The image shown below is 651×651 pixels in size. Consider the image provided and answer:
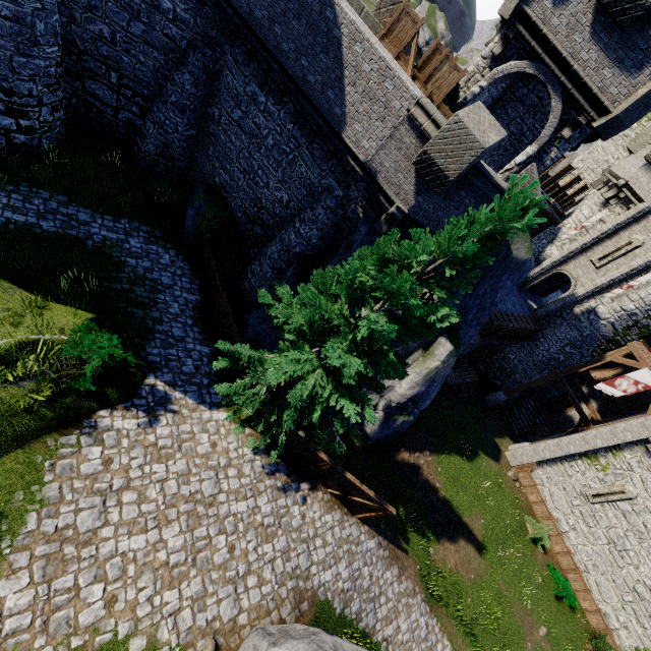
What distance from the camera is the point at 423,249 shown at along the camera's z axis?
22.5 feet

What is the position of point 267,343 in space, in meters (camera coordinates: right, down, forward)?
(-2.70, 0.82, 15.04)

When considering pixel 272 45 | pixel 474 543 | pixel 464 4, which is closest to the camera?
pixel 272 45

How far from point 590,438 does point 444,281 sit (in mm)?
19591

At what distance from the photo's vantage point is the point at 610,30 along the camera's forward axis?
1022 cm

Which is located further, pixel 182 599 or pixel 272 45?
pixel 272 45

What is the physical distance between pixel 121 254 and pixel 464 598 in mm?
21591

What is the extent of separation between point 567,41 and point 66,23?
18.3 m

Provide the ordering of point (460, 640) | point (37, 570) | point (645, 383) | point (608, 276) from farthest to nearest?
point (608, 276) > point (645, 383) > point (460, 640) > point (37, 570)

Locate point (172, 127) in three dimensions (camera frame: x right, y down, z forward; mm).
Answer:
(-6974, -9013, 14828)

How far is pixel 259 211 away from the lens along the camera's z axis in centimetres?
1561

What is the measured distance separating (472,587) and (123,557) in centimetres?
1648

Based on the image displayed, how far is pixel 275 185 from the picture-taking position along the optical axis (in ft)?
47.9

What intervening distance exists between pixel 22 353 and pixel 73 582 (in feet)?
16.3

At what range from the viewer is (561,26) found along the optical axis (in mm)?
10727

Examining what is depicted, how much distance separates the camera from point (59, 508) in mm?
6844

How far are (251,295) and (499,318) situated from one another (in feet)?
47.3

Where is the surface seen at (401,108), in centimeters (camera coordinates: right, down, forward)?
(242, -693, 1038)

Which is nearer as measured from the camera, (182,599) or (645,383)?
(182,599)

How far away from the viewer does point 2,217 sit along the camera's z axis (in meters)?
11.2

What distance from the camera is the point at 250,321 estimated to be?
1498cm

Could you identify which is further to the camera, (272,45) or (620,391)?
(620,391)

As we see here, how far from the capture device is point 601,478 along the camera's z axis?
1962 centimetres
